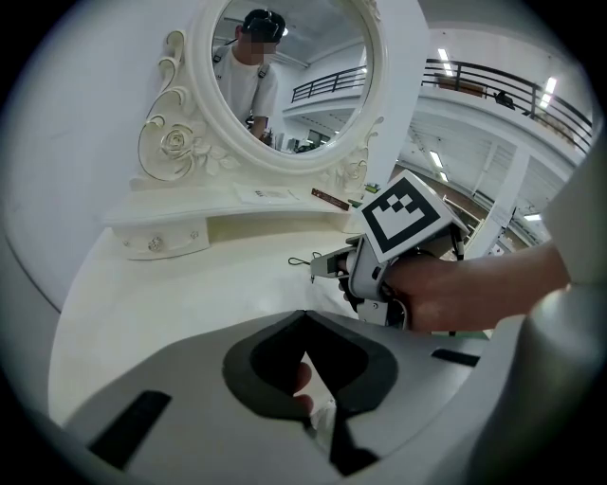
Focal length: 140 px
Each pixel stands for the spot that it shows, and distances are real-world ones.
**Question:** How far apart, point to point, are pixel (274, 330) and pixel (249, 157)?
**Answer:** 32.9 cm

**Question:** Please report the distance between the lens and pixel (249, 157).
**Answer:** 27.9 cm

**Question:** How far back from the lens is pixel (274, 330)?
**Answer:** 7.5 cm

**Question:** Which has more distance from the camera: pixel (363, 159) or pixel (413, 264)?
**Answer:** pixel (363, 159)

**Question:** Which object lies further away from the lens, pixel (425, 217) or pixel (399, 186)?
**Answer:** pixel (399, 186)

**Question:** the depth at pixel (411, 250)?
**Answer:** 10.5 cm

